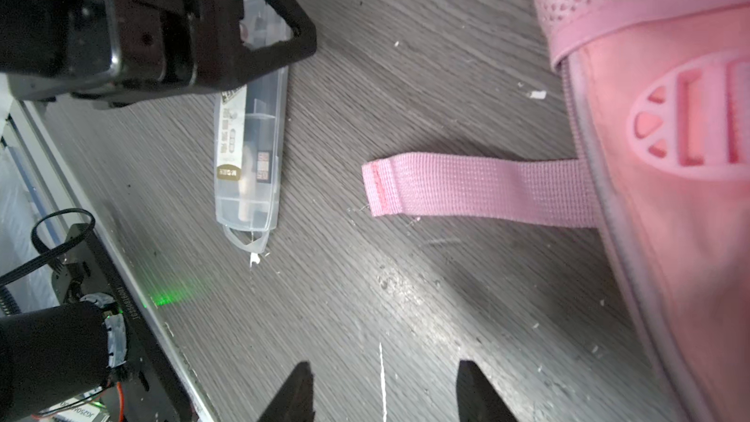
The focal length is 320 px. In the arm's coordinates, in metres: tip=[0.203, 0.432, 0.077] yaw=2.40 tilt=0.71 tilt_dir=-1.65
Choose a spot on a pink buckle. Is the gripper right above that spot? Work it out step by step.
Pink buckle: pixel (729, 117)
Going straight down, the gripper lands at: (445, 319)
Offset right in the image ≈ 0.089 m
Offset up in the image ≈ 0.068 m
Image right, in the arm's axes = (cos(yaw), sin(yaw)) = (cos(2.40), sin(2.40)) = (-0.737, 0.675)
Image up, in the arm's axes = (-sin(yaw), cos(yaw)) = (-0.675, -0.737)
Move = offset right × image right + offset up × image up = 0.089 × (-0.737, 0.675) + 0.068 × (-0.675, -0.737) = (-0.111, 0.010) m
Target = tip + move = (0.203, 0.432) + (-0.111, 0.010) = (0.092, 0.442) m
Distance to move = √((-0.111)² + 0.010²) = 0.111 m
Lined up (within 0.02 m)? 0.111 ≥ 0.02, so no
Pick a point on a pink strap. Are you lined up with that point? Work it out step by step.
Pink strap: pixel (418, 182)
Going straight down, the gripper lands at: (445, 319)
Offset right in the image ≈ -0.006 m
Offset up in the image ≈ 0.058 m
Image right, in the arm's axes = (cos(yaw), sin(yaw)) = (cos(2.40), sin(2.40)) = (-0.737, 0.675)
Image up, in the arm's axes = (-sin(yaw), cos(yaw)) = (-0.675, -0.737)
Move = offset right × image right + offset up × image up = -0.006 × (-0.737, 0.675) + 0.058 × (-0.675, -0.737) = (-0.035, -0.047) m
Target = tip + move = (0.203, 0.432) + (-0.035, -0.047) = (0.168, 0.385) m
Distance to move = √((-0.035)² + (-0.047)²) = 0.059 m
Lined up (within 0.02 m)? 0.059 ≥ 0.02, so no
